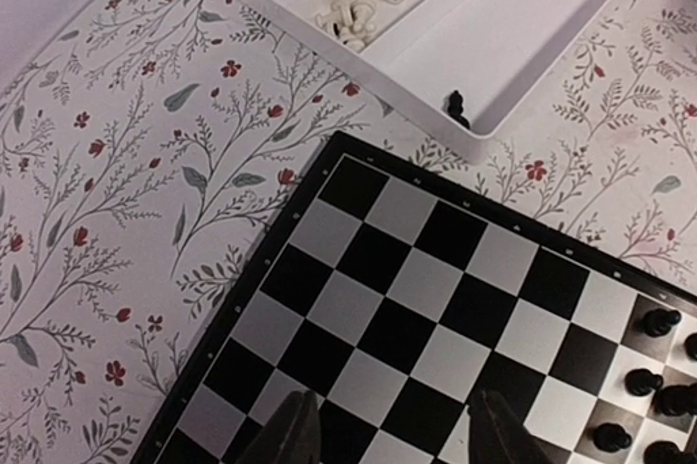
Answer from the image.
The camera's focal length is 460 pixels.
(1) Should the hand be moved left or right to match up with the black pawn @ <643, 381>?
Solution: right
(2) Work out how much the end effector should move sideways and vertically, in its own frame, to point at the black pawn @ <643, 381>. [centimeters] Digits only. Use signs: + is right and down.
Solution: [13.1, 9.7]
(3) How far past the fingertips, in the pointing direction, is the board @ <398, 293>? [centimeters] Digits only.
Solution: 12.9
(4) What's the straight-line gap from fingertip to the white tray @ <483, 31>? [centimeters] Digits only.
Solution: 29.7
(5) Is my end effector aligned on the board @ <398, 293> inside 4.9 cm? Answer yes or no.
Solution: No
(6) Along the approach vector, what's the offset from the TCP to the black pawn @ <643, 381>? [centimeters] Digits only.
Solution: 7.5
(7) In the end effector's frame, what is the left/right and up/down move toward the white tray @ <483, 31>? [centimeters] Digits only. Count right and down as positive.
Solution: [6.7, -4.4]
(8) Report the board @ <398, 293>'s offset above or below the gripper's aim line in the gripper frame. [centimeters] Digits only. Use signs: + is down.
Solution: 7.2
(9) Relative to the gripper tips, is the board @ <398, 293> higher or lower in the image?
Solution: Higher
